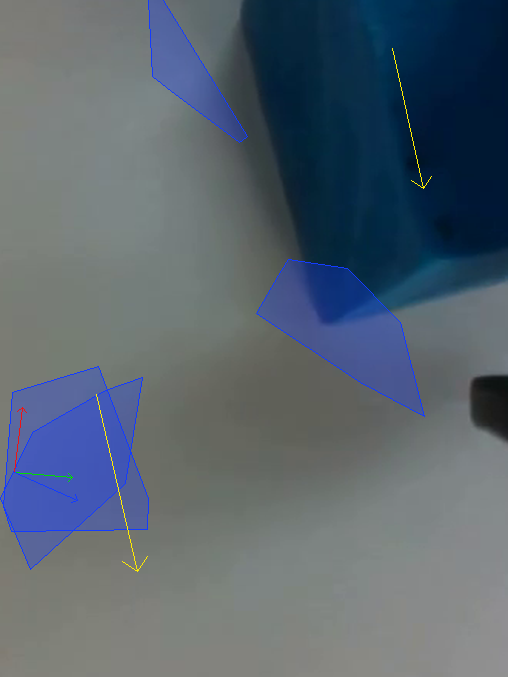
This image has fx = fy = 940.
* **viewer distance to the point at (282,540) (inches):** 5.2
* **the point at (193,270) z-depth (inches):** 5.3
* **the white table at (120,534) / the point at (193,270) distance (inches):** 1.5
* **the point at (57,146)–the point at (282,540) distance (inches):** 2.5
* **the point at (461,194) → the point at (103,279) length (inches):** 2.4
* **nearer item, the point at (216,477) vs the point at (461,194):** point at (461,194)
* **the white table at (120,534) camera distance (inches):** 5.1
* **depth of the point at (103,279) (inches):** 5.3
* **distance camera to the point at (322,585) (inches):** 5.2
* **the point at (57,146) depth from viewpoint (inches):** 5.3
